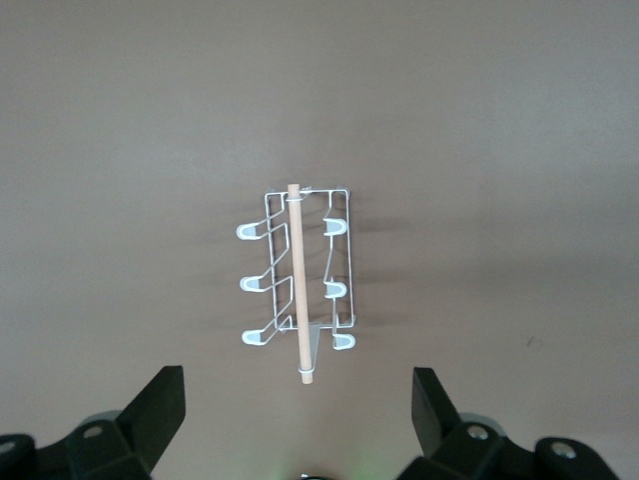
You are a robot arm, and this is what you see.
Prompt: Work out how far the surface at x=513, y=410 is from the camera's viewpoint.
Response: The camera sees the surface at x=513, y=410 at a depth of 66.8 centimeters.

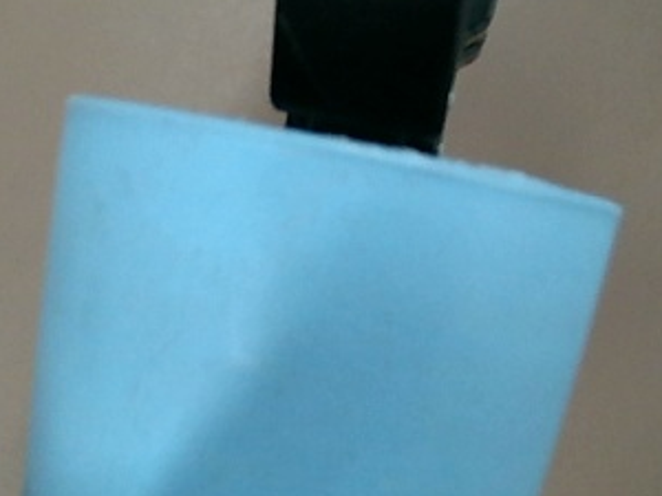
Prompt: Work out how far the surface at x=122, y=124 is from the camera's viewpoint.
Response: The camera sees the surface at x=122, y=124 at a depth of 10.2 centimeters.

